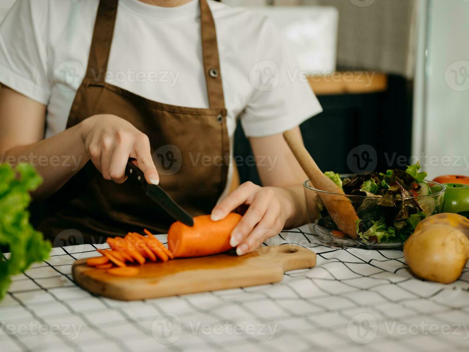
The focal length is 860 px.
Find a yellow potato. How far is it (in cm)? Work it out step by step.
Location: (440, 247)
Opposite edges: (414, 273), (467, 219)
Size in pixels = sqrt((467 - 414)**2 + (273 - 219)**2) = 76 px
Physical size ~ 9.0 cm
Distance from the camera = focal length * physical size / size in pixels = 860 * 9.0 / 76 = 101.8 cm
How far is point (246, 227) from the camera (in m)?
1.104
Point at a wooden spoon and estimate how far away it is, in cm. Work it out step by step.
Location: (324, 184)
Opposite edges: (286, 131), (356, 238)
Size in pixels = sqrt((356 - 286)**2 + (238 - 131)**2) = 128 px
Physical size ~ 17.1 cm
Distance from the camera = focal length * physical size / size in pixels = 860 * 17.1 / 128 = 114.9 cm
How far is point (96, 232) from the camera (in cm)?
142.0
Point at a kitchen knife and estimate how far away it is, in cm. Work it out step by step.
Location: (158, 195)
Opposite edges: (126, 166), (192, 225)
Size in pixels = sqrt((192 - 126)**2 + (225 - 166)**2) = 89 px
Physical size ~ 11.2 cm
Distance from the camera = focal length * physical size / size in pixels = 860 * 11.2 / 89 = 108.2 cm
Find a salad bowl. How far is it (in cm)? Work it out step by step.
Location: (376, 207)
Opposite edges: (309, 218), (444, 194)
Size in pixels = sqrt((444 - 309)**2 + (218 - 194)**2) = 137 px
Physical size ~ 18.2 cm
Distance from the camera = focal length * physical size / size in pixels = 860 * 18.2 / 137 = 114.2 cm
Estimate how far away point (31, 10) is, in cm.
141.5
